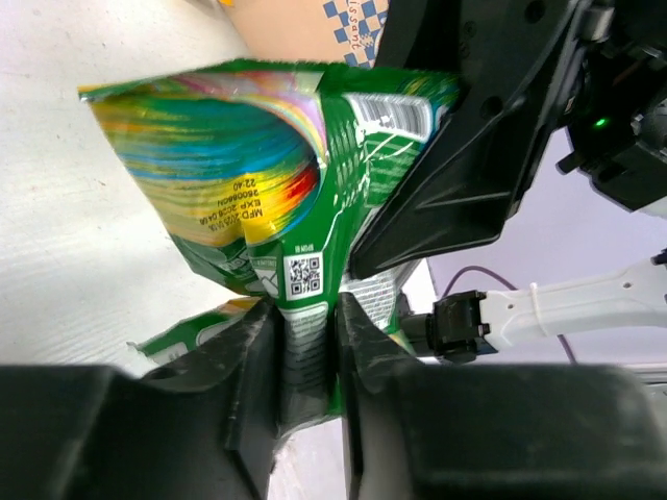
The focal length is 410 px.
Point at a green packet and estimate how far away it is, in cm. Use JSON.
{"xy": [265, 164], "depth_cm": 11.0}
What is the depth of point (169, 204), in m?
0.116
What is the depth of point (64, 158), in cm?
23.7
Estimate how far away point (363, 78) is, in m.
0.124
